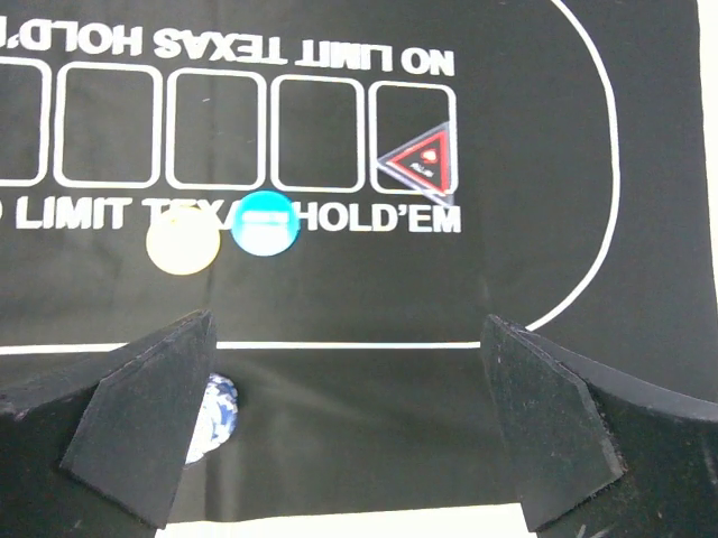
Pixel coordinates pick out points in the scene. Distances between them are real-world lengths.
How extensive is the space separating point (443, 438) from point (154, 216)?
28.2 cm

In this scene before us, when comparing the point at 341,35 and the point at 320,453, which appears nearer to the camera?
the point at 320,453

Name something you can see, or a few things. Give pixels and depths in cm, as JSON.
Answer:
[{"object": "red triangular marker", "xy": [424, 163], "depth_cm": 36.4}, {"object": "yellow button", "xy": [184, 240], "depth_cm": 32.9}]

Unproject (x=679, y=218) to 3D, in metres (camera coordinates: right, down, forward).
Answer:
(0.295, -0.045, 0.399)

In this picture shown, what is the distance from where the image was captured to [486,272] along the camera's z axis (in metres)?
0.365

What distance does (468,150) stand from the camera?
1.215ft

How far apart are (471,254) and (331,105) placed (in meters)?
0.167

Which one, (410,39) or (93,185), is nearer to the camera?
(93,185)

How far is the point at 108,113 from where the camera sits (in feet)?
1.078

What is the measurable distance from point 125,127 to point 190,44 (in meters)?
0.083

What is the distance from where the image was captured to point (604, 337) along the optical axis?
14.90 inches

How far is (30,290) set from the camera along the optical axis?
1.024 ft

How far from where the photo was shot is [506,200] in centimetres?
37.3

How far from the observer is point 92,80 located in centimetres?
32.9

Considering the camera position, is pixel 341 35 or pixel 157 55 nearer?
pixel 157 55

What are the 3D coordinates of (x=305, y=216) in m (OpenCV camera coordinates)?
(-0.040, -0.040, 0.346)

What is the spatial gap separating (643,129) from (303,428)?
39.7 centimetres

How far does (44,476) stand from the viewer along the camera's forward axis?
0.068 metres
